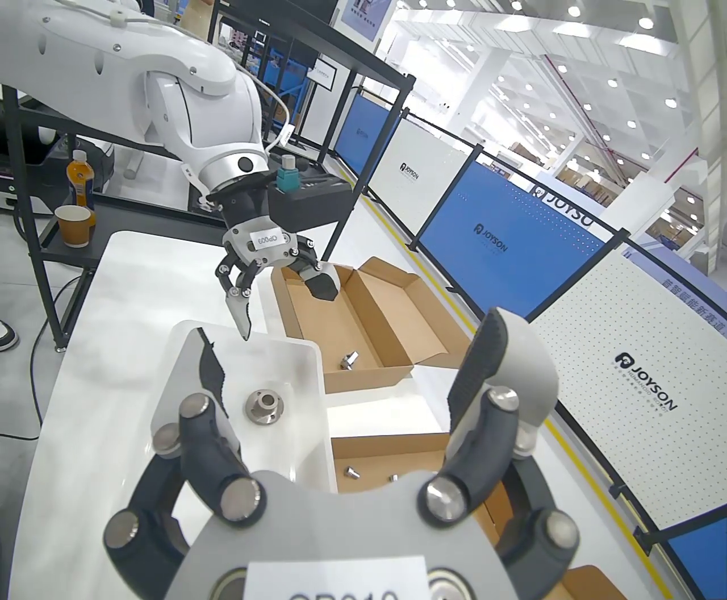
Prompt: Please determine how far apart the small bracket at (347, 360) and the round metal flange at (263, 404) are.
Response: about 0.173 meters

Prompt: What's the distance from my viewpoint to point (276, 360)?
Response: about 0.429 meters

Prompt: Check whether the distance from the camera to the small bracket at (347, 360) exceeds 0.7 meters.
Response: no

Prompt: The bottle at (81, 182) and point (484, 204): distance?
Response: about 2.269 meters

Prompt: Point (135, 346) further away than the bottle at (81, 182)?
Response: no

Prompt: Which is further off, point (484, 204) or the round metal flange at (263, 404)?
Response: point (484, 204)

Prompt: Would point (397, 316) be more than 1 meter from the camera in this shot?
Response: no

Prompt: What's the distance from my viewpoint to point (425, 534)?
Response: about 0.051 meters

